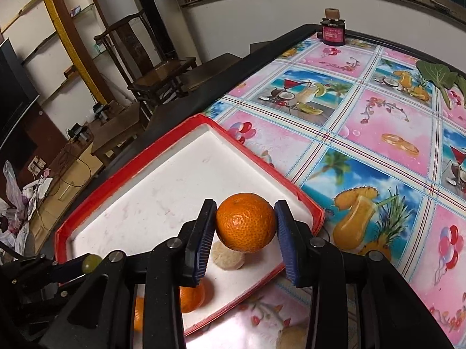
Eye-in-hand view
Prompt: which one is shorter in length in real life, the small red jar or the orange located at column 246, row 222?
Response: The orange

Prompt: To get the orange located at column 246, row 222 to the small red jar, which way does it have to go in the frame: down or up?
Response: Up

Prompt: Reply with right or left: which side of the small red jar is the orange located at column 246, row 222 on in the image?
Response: Left

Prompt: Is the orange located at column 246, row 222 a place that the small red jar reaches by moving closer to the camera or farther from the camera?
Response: Closer

